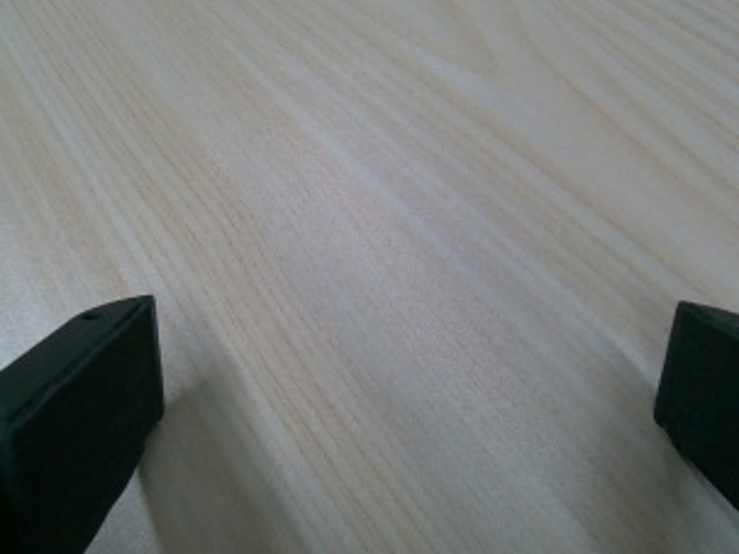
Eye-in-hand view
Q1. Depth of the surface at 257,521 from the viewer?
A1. About 8.9 centimeters.

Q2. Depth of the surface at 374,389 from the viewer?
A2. About 10.0 centimeters.

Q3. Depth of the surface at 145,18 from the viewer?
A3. About 14.8 centimeters.

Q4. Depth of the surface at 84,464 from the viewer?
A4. About 6.1 centimeters.

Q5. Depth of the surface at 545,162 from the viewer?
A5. About 12.6 centimeters.

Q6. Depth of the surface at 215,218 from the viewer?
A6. About 11.7 centimeters.

